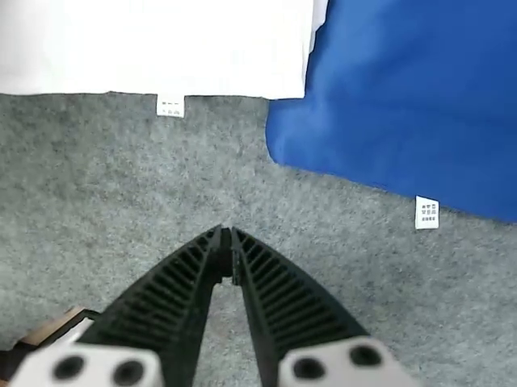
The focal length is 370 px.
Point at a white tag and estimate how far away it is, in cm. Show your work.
Location: (428, 207)
Endpoints: (427, 198), (427, 228)
Apparent span = 228 - 198 = 30 px
Real span ≈ 1.8 cm
Depth = focal length × real span / apparent span = 370 × 1.8 / 30 = 22.2 cm
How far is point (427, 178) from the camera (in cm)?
19.9
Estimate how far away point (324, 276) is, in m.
0.247
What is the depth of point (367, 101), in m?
0.179
